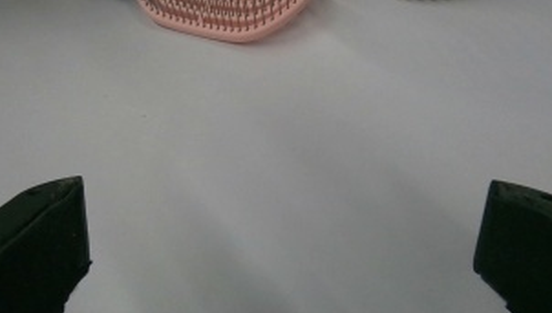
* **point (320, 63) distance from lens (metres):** 0.216
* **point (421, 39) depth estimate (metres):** 0.222
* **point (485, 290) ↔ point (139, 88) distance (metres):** 0.183
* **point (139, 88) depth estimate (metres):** 0.213
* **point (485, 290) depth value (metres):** 0.145
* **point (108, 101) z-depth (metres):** 0.209
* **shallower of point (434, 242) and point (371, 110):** point (434, 242)
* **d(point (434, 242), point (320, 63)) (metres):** 0.108
